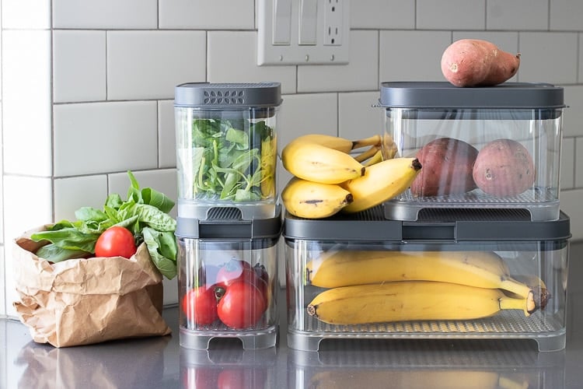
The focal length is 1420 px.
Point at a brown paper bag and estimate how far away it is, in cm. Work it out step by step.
Position in the image: (87, 296)
Endpoints: (17, 287), (162, 306)
Apparent span = sqrt((162 - 17)^2 + (306 - 287)^2) = 146 px
Real span: about 16.5 cm
Distance from the camera = focal length * real span / apparent span = 1420 * 16.5 / 146 = 160.5 cm
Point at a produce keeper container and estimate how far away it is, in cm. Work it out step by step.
Position in the image: (427, 278)
Endpoints: (288, 278), (565, 278)
Apparent span = 565 - 288 = 277 px
Real span: about 31.1 cm
Distance from the camera = focal length * real span / apparent span = 1420 * 31.1 / 277 = 159.4 cm
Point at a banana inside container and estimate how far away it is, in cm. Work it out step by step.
Position in the image: (417, 287)
Endpoints: (308, 280), (546, 287)
Apparent span = sqrt((546 - 308)^2 + (287 - 280)^2) = 238 px
Real span: about 26.7 cm
Distance from the camera = focal length * real span / apparent span = 1420 * 26.7 / 238 = 159.3 cm
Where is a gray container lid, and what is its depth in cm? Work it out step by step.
Position in the image: (430, 226)
Endpoints: (283, 231), (570, 226)
Apparent span = sqrt((570 - 283)^2 + (231 - 226)^2) = 287 px
Real span: about 31.8 cm
Distance from the camera = focal length * real span / apparent span = 1420 * 31.8 / 287 = 157.3 cm
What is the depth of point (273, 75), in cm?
188.5
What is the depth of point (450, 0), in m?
2.062
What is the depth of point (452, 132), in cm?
156.4
